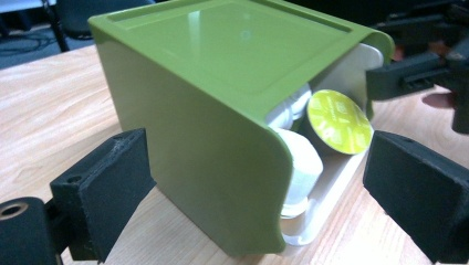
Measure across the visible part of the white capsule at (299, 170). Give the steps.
Real size: about 4.6 cm
Opposite edges: (297, 134), (303, 211)
Apparent size = sqrt((303 - 297)^2 + (211 - 134)^2) = 77 px
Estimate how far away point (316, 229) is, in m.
0.128
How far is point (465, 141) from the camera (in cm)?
29.1
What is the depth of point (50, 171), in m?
0.207
